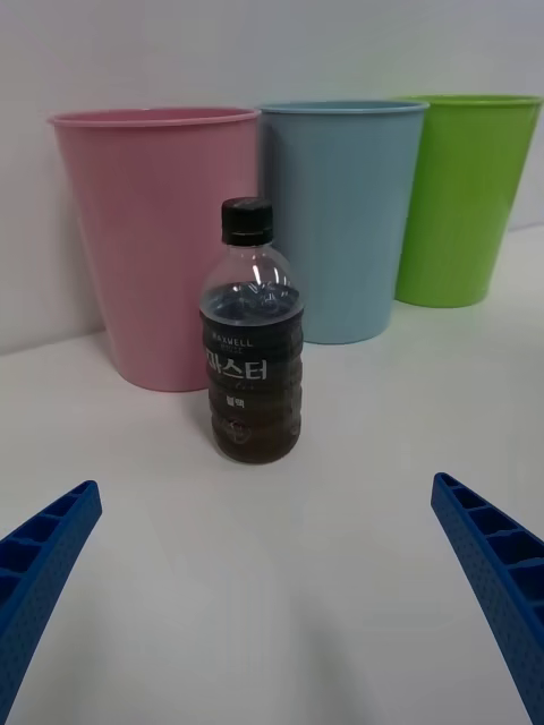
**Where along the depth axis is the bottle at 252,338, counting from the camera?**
Approximately 270 mm.

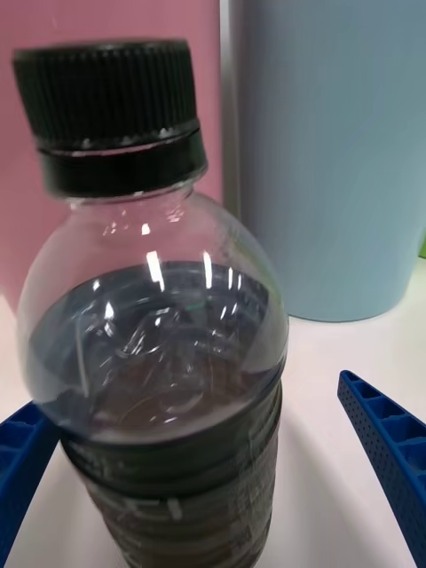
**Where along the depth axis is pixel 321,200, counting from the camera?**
Approximately 214 mm.

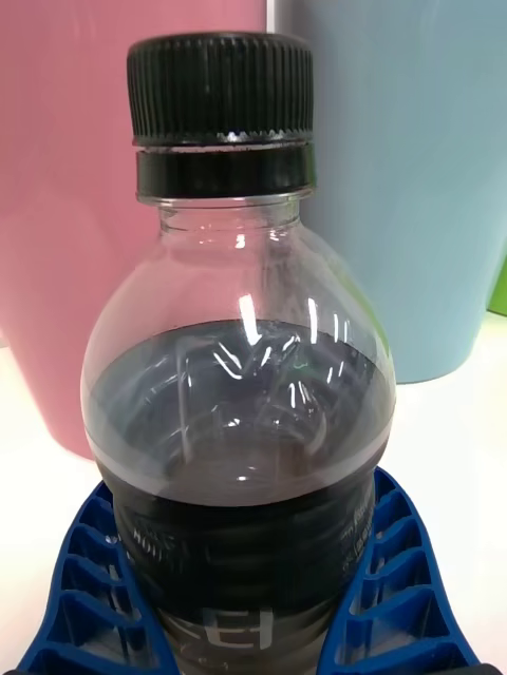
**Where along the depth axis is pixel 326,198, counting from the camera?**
Approximately 225 mm.

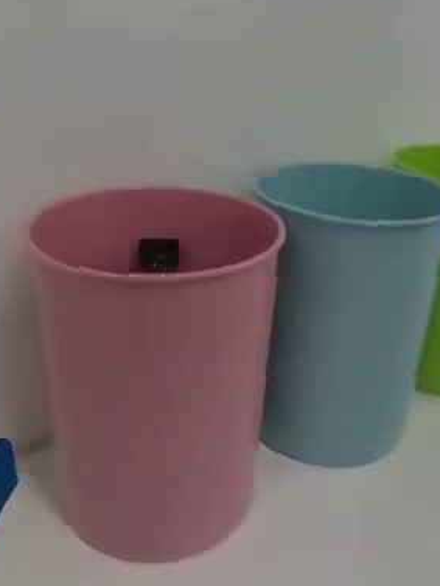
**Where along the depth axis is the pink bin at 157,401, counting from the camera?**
Approximately 365 mm.

